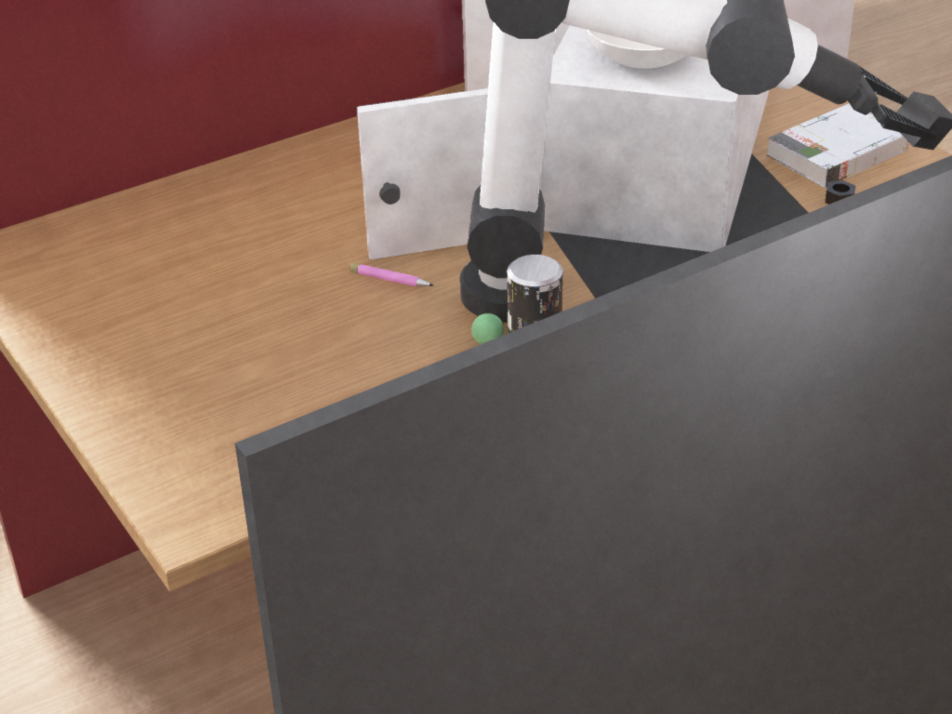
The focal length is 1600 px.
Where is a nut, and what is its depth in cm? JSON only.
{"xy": [839, 191], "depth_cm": 224.8}
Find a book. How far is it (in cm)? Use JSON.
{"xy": [835, 145], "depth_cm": 230.8}
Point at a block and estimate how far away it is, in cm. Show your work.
Pixel: (927, 118)
Endpoints: (904, 102), (942, 139)
Apparent size = √((942 − 904)² + (139 − 102)²) = 53 px
Actual size ≈ 6.3 cm
Depth = focal length × actual size / apparent size = 1600 × 6.3 / 53 = 190.2 cm
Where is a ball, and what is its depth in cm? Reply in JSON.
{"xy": [487, 328], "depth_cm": 196.0}
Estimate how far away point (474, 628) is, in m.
1.517
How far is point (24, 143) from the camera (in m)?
2.190
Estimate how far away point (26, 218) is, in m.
2.249
